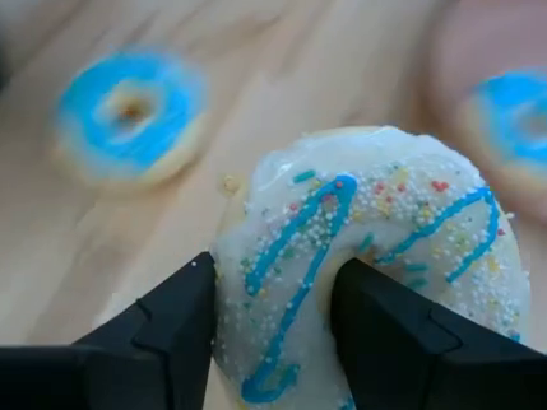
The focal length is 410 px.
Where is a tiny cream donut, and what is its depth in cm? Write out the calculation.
Location: (369, 194)
Edge pixels: (215, 340), (493, 196)
Size in pixels = sqrt((493 - 215)^2 + (340 - 196)^2) = 313 px
Real size ≈ 6.9 cm
Depth = focal length * real size / size in pixels = 410 * 6.9 / 313 = 9.0 cm
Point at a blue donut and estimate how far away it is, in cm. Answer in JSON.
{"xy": [538, 131], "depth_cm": 24.1}
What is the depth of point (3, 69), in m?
0.243
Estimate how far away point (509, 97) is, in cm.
24.5
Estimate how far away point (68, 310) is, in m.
0.213
